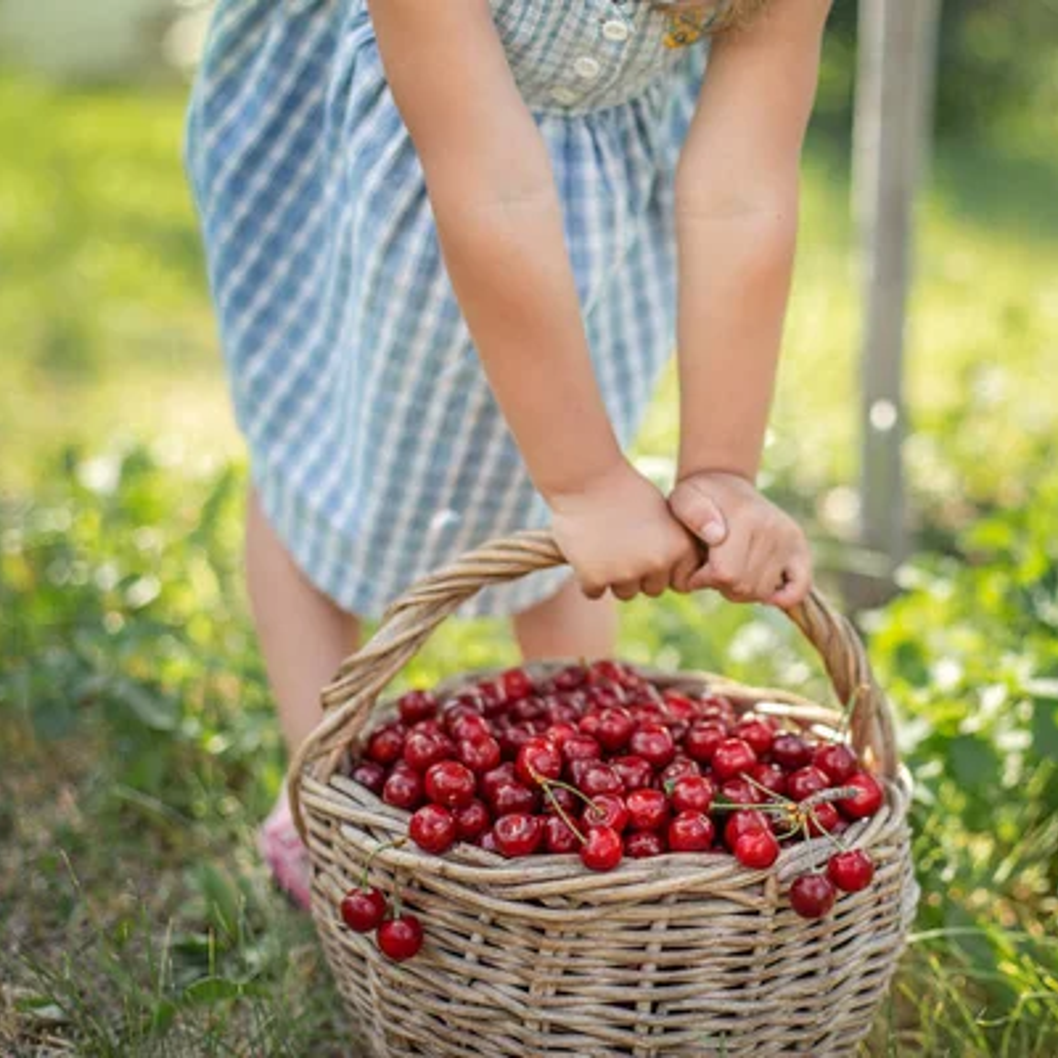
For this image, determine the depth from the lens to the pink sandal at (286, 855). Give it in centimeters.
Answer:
138.0 cm
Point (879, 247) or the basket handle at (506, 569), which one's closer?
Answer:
The basket handle at (506, 569)
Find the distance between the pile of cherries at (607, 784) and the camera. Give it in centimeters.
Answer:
117.3 cm
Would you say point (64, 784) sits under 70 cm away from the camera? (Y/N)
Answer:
N
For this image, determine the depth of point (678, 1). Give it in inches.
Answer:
49.5 in
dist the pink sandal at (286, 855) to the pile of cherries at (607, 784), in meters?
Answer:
0.282 m
